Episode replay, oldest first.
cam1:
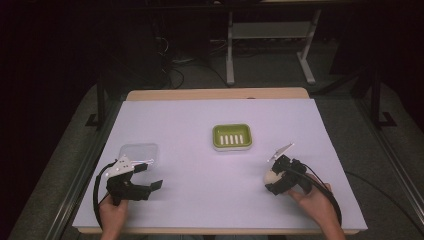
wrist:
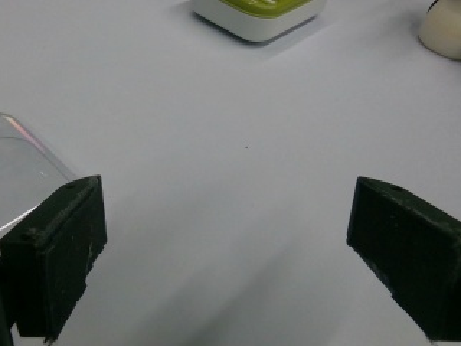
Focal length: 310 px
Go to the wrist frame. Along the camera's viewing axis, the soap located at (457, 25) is thirty-one centimetres out.
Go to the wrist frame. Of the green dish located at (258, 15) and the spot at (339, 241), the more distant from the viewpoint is the green dish located at (258, 15).
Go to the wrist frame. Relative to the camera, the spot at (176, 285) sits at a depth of fourteen centimetres.
